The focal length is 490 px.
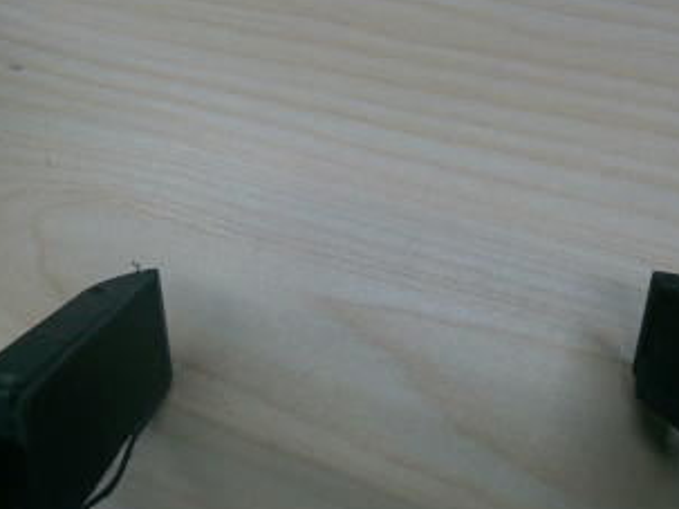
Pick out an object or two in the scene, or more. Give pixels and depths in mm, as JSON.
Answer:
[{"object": "pale wooden table", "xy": [388, 155], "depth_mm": 123}]

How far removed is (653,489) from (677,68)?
0.11 metres

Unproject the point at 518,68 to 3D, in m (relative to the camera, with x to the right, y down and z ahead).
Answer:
(0.051, -0.053, 0.136)

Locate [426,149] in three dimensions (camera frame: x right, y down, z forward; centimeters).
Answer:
(2.2, -2.7, 12.4)

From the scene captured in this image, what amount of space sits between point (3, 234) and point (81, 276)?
2.4 cm

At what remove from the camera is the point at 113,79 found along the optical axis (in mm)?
138

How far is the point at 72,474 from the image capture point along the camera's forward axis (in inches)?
2.42

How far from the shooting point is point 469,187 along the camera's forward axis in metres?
0.12

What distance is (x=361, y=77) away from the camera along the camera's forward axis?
13.6 cm

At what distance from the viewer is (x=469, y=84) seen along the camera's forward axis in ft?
0.44

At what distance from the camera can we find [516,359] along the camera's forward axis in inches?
3.88

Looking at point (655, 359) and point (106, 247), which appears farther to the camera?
point (106, 247)

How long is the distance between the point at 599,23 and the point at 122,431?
16.2 cm

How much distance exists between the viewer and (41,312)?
0.11 metres

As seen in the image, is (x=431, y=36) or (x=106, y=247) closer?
(x=106, y=247)

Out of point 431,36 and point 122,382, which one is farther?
point 431,36

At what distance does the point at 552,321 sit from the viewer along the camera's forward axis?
102 millimetres
